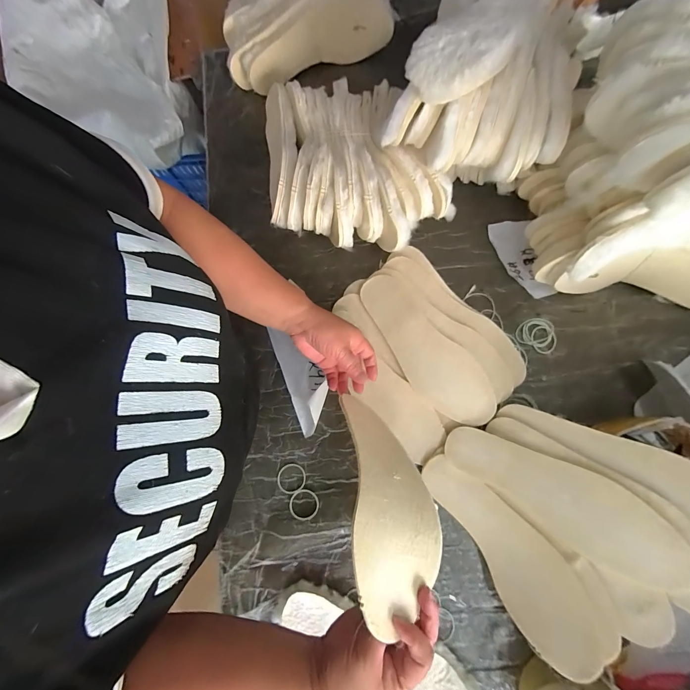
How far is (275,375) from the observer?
0.53 meters

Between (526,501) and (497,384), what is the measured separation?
15.5 centimetres

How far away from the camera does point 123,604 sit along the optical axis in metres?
0.20

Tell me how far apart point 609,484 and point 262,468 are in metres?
0.45

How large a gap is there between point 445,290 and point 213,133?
0.51m

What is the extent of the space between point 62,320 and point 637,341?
0.70 meters

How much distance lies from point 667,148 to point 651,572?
1.425ft

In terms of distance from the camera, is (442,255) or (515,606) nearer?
(515,606)

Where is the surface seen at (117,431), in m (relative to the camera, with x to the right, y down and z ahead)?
(-0.138, 0.052, 0.199)

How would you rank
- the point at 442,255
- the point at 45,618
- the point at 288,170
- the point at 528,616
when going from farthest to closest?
the point at 442,255 → the point at 288,170 → the point at 528,616 → the point at 45,618

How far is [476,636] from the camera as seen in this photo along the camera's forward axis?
17.28 inches

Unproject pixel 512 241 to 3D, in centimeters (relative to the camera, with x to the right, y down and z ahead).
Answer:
(28.3, -17.5, 55.5)

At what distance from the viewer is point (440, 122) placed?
434 millimetres

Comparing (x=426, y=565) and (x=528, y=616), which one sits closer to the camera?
(x=426, y=565)

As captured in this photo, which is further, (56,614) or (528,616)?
(528,616)

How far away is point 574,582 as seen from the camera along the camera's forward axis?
0.39m

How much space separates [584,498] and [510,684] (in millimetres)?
269

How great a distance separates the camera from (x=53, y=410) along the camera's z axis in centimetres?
17.1

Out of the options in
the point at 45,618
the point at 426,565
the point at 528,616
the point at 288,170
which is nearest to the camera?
the point at 45,618

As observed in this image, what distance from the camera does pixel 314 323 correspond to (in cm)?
41.2

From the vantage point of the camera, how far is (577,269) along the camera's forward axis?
16.32 inches

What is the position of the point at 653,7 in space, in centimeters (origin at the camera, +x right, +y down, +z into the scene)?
(30.8, -33.7, 32.8)

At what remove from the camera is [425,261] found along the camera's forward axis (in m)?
0.53
